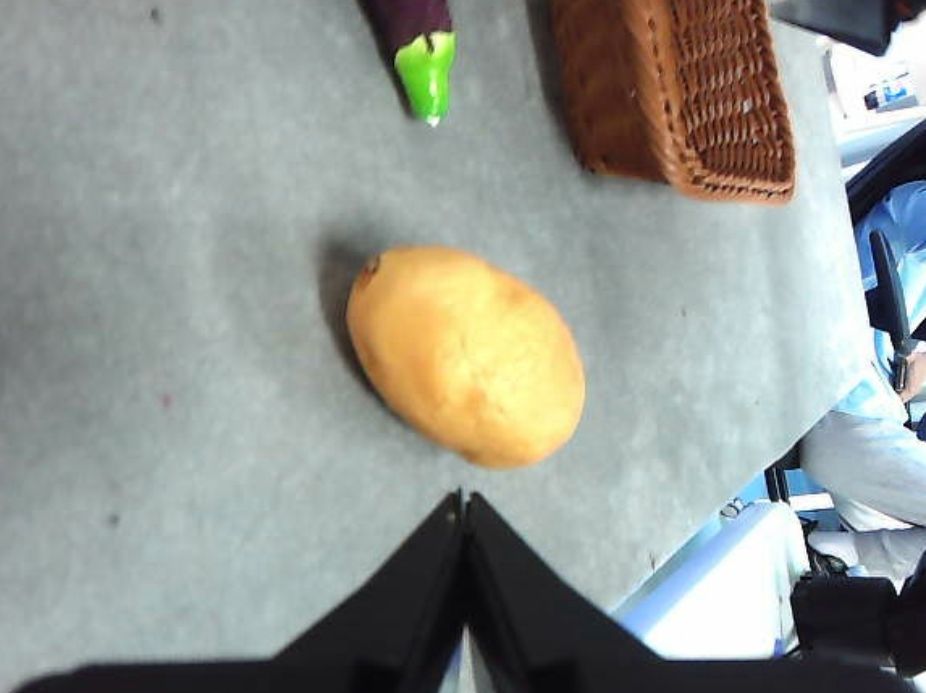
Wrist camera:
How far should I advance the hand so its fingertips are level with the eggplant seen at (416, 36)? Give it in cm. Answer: Projected onto the approach axis, the distance from the fingertips to the eggplant seen at (416, 36) comes to 17.9 cm.
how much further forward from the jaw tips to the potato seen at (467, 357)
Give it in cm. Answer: The potato seen at (467, 357) lies ahead of the gripper tips, along the gripper axis, by 9.3 cm.
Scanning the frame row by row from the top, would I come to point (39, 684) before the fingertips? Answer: No.
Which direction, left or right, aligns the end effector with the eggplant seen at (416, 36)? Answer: To center on the eggplant seen at (416, 36), the arm must translate left.
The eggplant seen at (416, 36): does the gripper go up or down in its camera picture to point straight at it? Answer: In this camera frame, the fingers aim at the eggplant seen at (416, 36) once they move up.
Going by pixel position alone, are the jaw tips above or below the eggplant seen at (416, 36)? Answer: In the picture, the jaw tips are below the eggplant seen at (416, 36).
